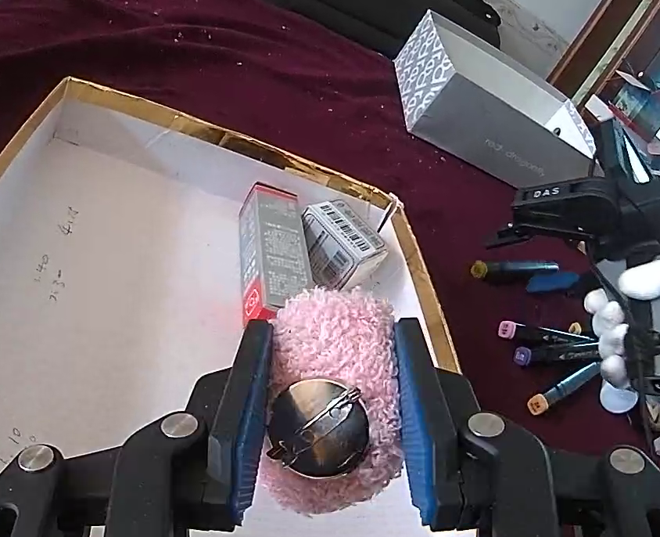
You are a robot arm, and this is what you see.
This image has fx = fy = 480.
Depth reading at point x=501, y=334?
0.340m
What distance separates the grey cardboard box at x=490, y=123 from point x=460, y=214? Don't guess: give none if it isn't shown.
0.139m
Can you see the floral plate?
nope
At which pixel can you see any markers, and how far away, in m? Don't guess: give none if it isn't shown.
x=553, y=350, 0.339m
